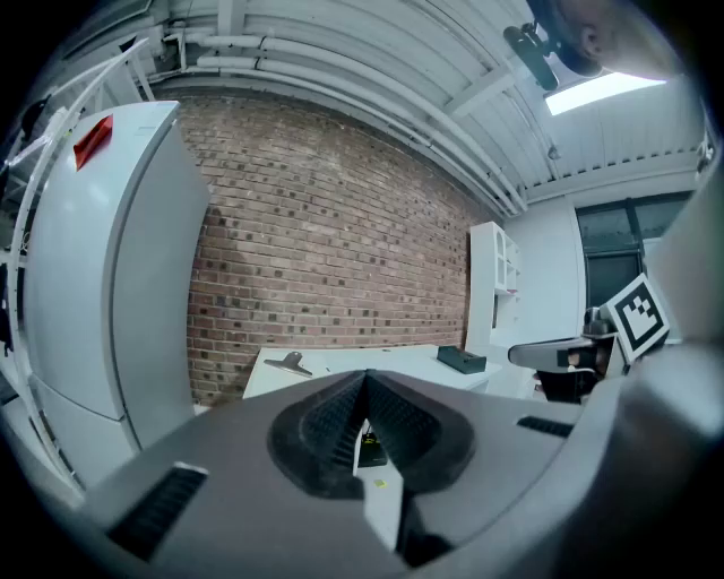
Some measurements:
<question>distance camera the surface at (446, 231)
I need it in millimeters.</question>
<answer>1492 mm</answer>
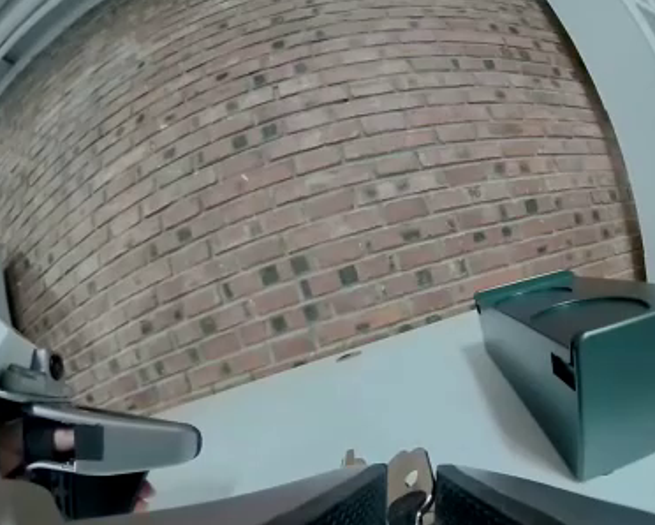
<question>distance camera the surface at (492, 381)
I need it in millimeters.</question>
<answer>207 mm</answer>
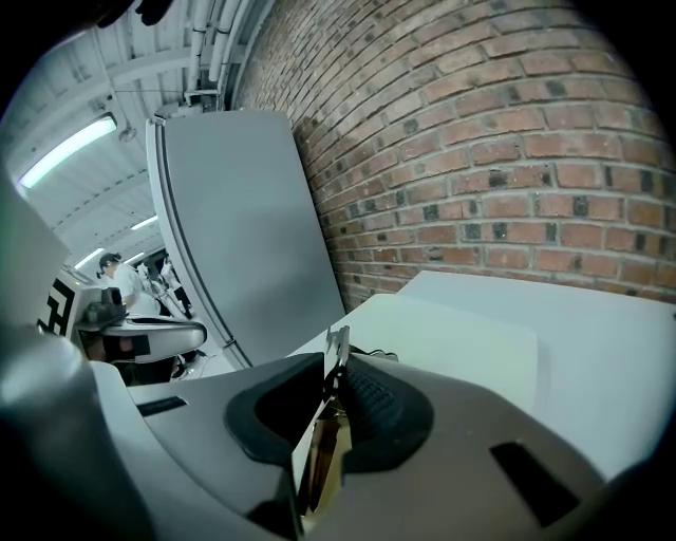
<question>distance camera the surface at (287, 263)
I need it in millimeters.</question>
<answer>590 mm</answer>
